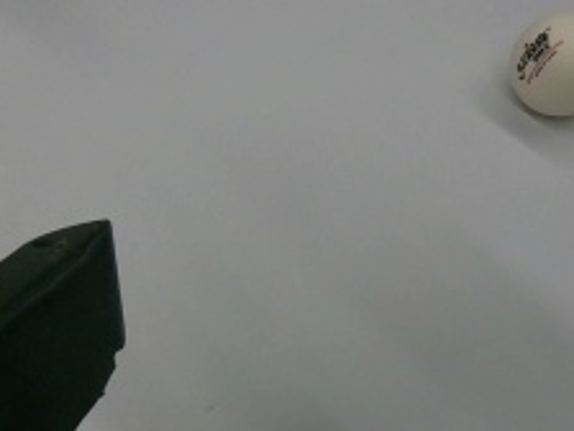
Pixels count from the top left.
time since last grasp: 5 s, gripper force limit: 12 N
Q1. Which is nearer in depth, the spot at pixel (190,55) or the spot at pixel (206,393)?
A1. the spot at pixel (206,393)

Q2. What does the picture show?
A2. A white ball with printed markings sits on a plain pale surface at the upper right, with a dark gripper finger at the lower left.

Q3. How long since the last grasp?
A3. The last grasp was 5 s ago.

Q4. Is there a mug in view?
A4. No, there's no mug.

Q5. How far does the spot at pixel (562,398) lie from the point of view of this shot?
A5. 0.159 meters

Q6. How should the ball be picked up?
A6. Grip it gently from opposite sides so it doesn't roll away or get crushed.

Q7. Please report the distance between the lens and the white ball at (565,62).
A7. 0.191 meters

